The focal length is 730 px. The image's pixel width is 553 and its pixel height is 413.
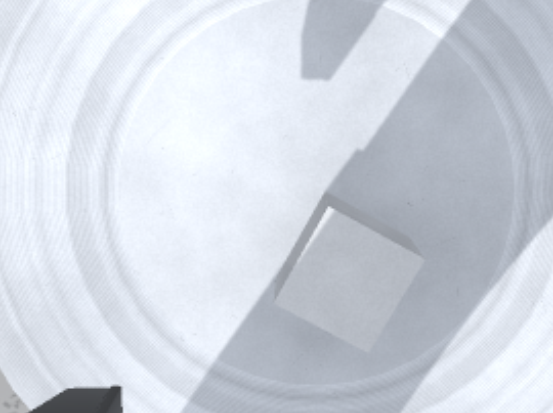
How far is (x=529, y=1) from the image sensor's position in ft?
0.69

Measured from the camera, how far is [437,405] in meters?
0.24

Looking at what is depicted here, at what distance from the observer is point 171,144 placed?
0.23 m

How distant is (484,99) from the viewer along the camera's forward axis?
8.84 inches

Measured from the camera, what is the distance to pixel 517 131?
0.737 feet

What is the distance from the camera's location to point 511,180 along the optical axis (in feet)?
0.75

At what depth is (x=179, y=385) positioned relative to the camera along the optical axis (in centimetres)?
23.9
